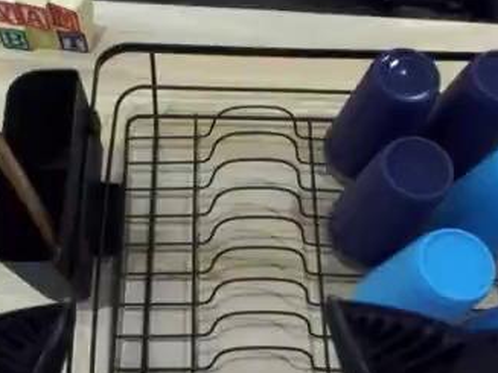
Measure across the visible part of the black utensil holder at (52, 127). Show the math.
Physical span ≈ 16.2 cm
Opposite edges: (37, 290), (77, 71)
Span in the image = sqrt((77 - 37)^2 + (290 - 71)^2) = 223 px
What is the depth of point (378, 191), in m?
0.401
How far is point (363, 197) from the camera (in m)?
0.422
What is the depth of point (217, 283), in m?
0.487
